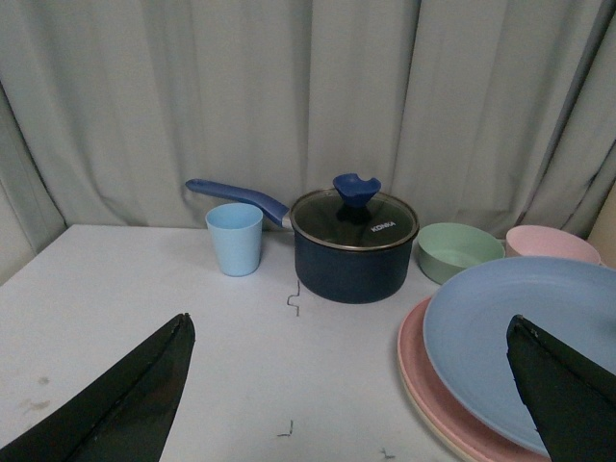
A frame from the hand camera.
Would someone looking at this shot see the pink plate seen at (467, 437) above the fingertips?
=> No
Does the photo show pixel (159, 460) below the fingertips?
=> Yes
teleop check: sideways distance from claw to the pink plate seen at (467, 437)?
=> Right 13.0 centimetres
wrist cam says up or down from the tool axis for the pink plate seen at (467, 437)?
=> Down
